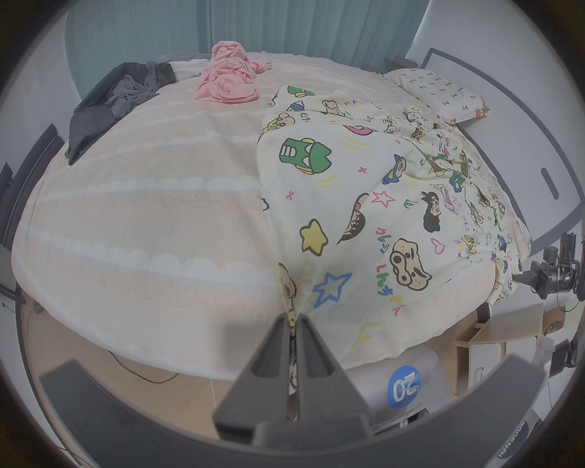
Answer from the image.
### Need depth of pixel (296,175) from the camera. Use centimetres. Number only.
12.3

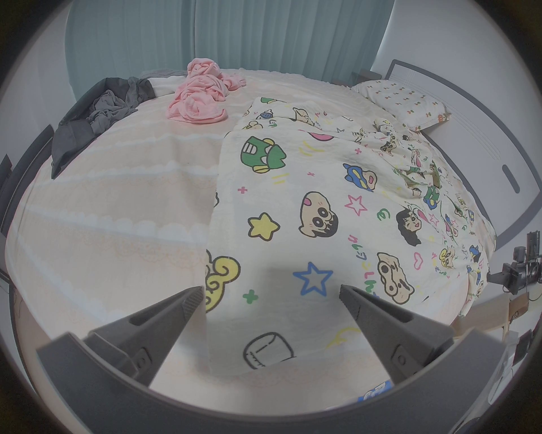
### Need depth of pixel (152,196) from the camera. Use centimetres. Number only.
12.2

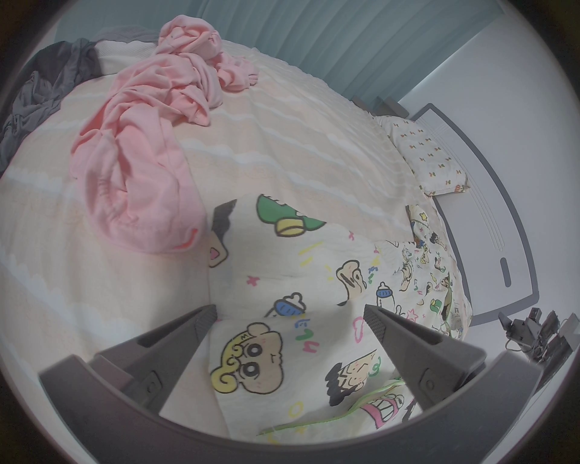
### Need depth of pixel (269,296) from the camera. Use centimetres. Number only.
9.3

